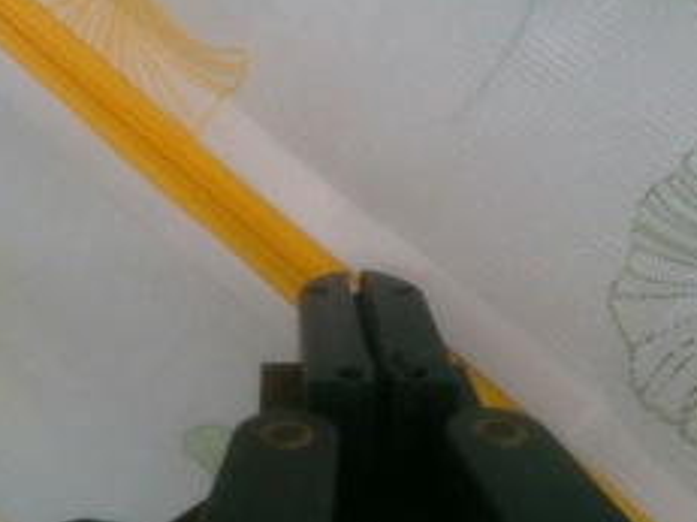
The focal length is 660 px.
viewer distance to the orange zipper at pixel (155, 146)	12.5 centimetres
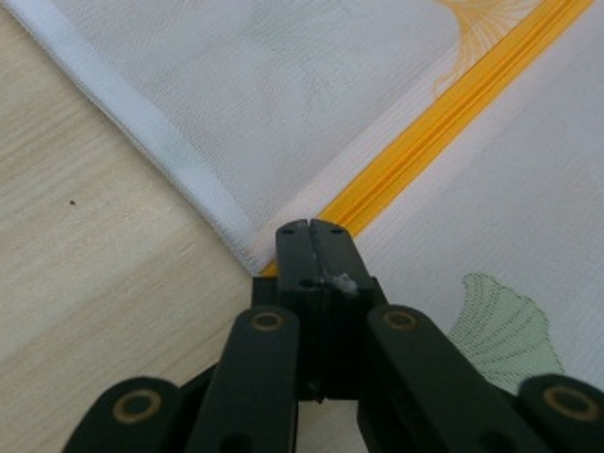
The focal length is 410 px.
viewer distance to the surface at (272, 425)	4.9 centimetres
